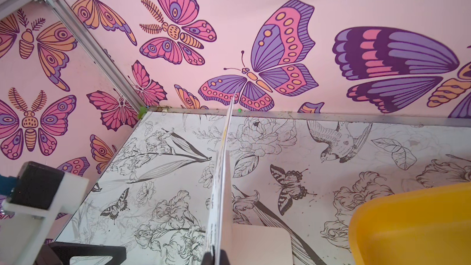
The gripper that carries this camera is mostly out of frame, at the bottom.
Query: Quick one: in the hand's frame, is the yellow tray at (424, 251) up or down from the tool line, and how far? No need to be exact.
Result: 127 millimetres down.
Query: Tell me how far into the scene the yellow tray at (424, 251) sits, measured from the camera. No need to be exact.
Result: 245 millimetres.
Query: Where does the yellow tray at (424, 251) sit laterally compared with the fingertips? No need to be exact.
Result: 261 millimetres to the right.
